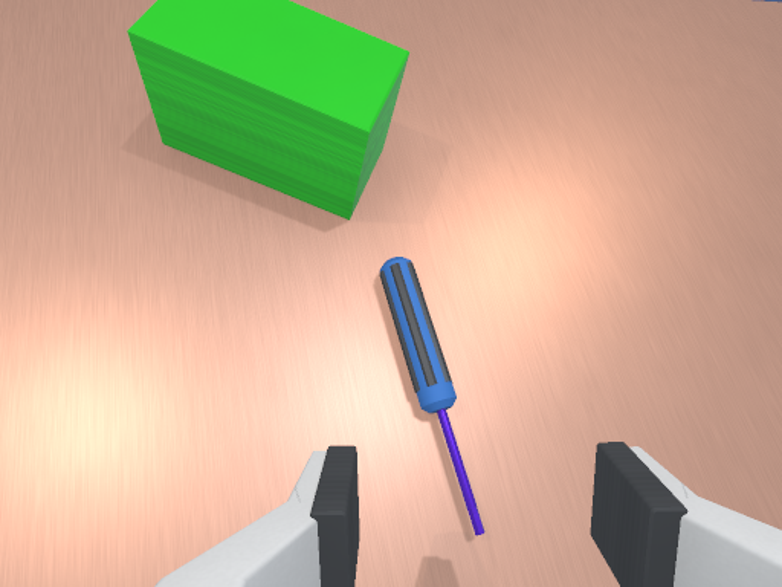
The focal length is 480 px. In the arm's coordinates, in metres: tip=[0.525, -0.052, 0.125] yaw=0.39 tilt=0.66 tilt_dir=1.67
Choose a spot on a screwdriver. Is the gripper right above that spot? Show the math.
Screwdriver: pixel (425, 361)
Spot straight below the gripper: (394, 501)
Gap right in the image ~ 0.011 m
Gap up in the image ~ 0.055 m
Image right, in the arm's axes = (cos(yaw), sin(yaw)) = (cos(0.39), sin(0.39)) = (0.925, 0.380)
Image up, in the arm's axes = (-sin(yaw), cos(yaw)) = (-0.380, 0.925)
Move = gap right * image right + gap up * image up = 0.011 * (0.925, 0.380) + 0.055 * (-0.380, 0.925) = (-0.011, 0.055) m
Target = tip + move = (0.525, -0.052) + (-0.011, 0.055) = (0.514, 0.003) m
Distance to move = sqrt((-0.011)**2 + 0.055**2) = 0.056 m
Lined up (within 0.02 m)? 0.056 >= 0.02, so no
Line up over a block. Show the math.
Block: pixel (271, 94)
Spot straight below the gripper: (394, 501)
Gap right in the image ~ -0.062 m
Gap up in the image ~ 0.147 m
Image right, in the arm's axes = (cos(yaw), sin(yaw)) = (cos(0.39), sin(0.39)) = (0.925, 0.380)
Image up, in the arm's axes = (-sin(yaw), cos(yaw)) = (-0.380, 0.925)
Move = gap right * image right + gap up * image up = -0.062 * (0.925, 0.380) + 0.147 * (-0.380, 0.925) = (-0.113, 0.112) m
Target = tip + move = (0.525, -0.052) + (-0.113, 0.112) = (0.412, 0.060) m
Distance to move = sqrt((-0.113)**2 + 0.112**2) = 0.159 m
Lined up already (within 0.02 m)? 0.159 >= 0.02, so no
